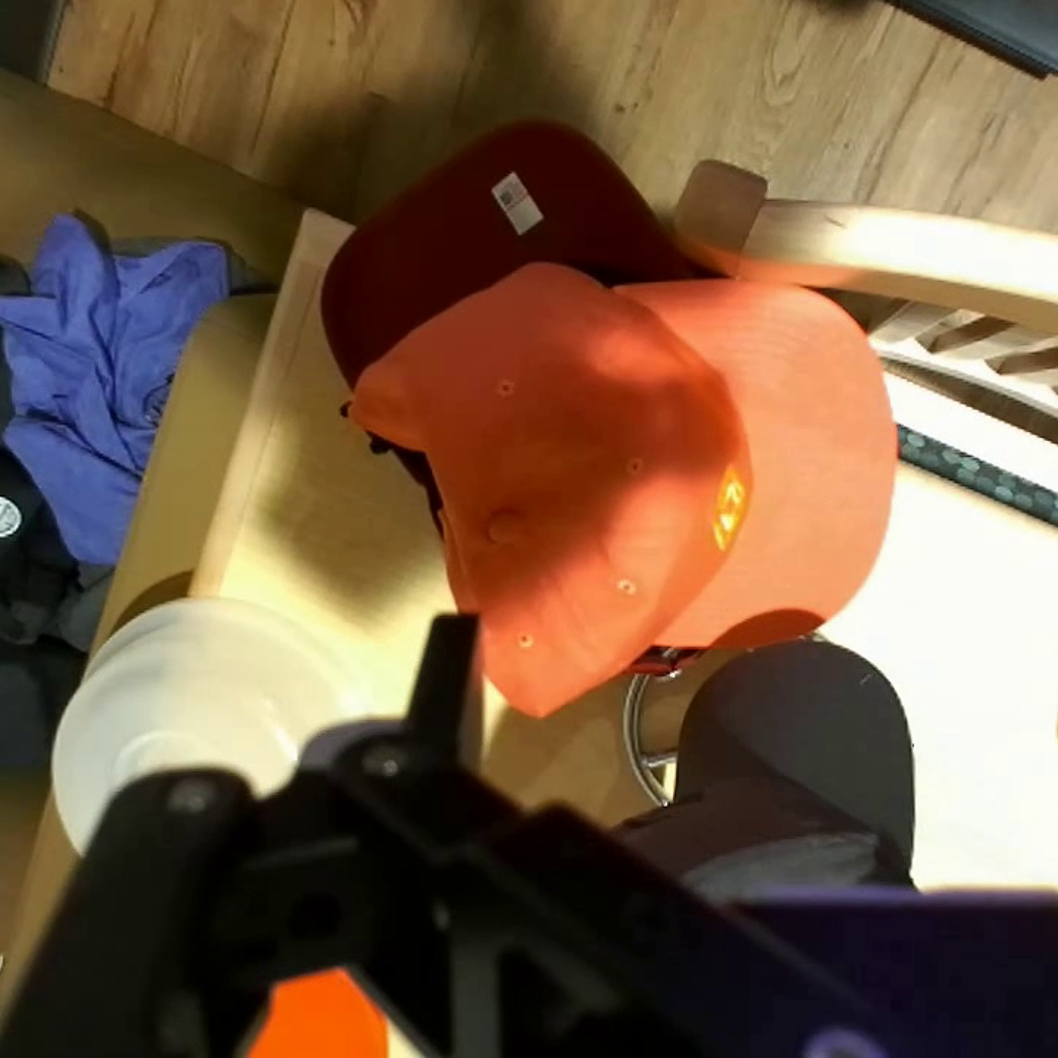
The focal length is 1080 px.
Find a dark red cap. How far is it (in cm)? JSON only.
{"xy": [466, 243], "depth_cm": 53.4}
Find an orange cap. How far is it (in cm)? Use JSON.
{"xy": [584, 462], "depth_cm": 43.0}
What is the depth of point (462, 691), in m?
0.13
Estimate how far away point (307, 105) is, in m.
1.36
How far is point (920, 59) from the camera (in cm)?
120.1
